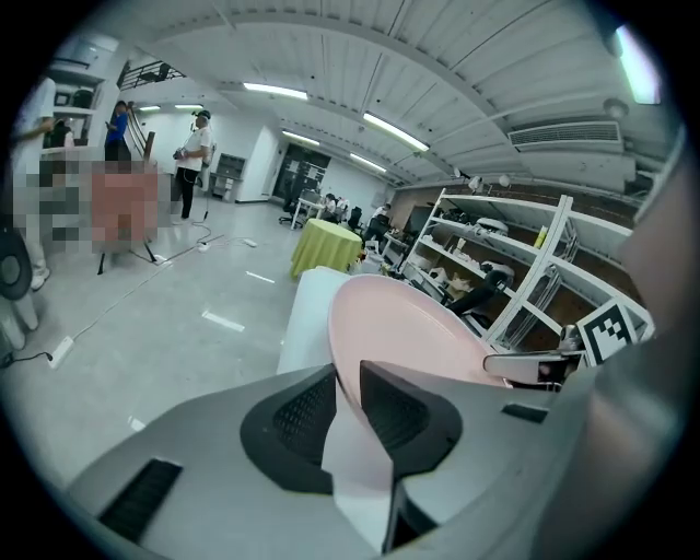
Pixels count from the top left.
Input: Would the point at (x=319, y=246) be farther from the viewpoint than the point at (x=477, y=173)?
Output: Nope
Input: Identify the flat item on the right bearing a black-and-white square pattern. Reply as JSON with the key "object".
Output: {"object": "fiducial marker"}
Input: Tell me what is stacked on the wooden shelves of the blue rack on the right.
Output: The rack is white, not blue.
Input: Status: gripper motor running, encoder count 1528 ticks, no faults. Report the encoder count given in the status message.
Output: 1528 ticks
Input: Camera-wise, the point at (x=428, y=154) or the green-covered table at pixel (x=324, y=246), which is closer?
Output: The green-covered table at pixel (x=324, y=246)
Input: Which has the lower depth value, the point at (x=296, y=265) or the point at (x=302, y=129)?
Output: The point at (x=296, y=265)
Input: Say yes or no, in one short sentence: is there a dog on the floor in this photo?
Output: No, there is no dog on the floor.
